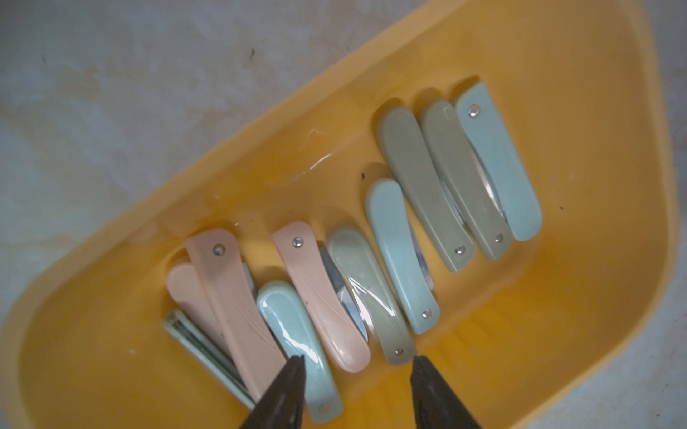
Input: depth of the spot at pixel 455,103
(in millimetres) Tell me briefly.
Output: It's 132 millimeters away.
Input: Report the depth value at the olive knife at 375,296. (in millimetres) Tell me briefly.
Output: Somewhere near 140 millimeters.
Input: Need depth of the spot at pixel 245,357 from the camera. (in millimetres) Tell me briefly.
Output: I'd estimate 126 millimeters.
Input: quick check: the pale blue knife at 297,342 or the box at 557,74 closer to cam? Tell me briefly.
Output: The box is closer.
Input: Is the spot at pixel 398,296 farther from the camera than the spot at pixel 337,20, or is it the other way around? Tell me briefly.
Output: The spot at pixel 398,296 lies farther out.
Input: which of the spot at pixel 555,348 and the spot at pixel 633,208 does the camera see from farther away
Tell me briefly.
Output: the spot at pixel 555,348
Input: How far from the camera would you say the pink knife at 327,308 is (millimetres)? Tell me briefly.
Output: Roughly 137 millimeters.
Input: What depth does the camera see the spot at pixel 412,167 at (millimetres)? Tell me briefly.
Output: Depth: 129 millimeters.
